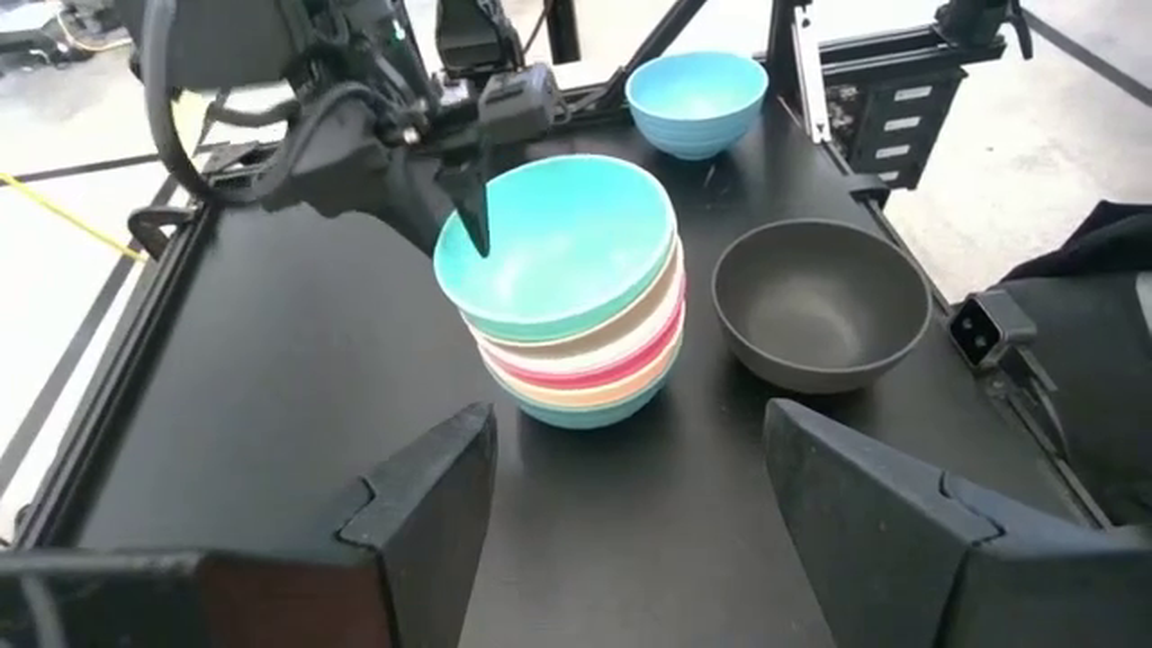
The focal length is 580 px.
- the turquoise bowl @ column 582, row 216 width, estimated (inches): 5.7
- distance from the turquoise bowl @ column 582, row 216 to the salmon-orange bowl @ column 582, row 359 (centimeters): 11.7
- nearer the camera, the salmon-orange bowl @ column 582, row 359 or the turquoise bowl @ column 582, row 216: salmon-orange bowl
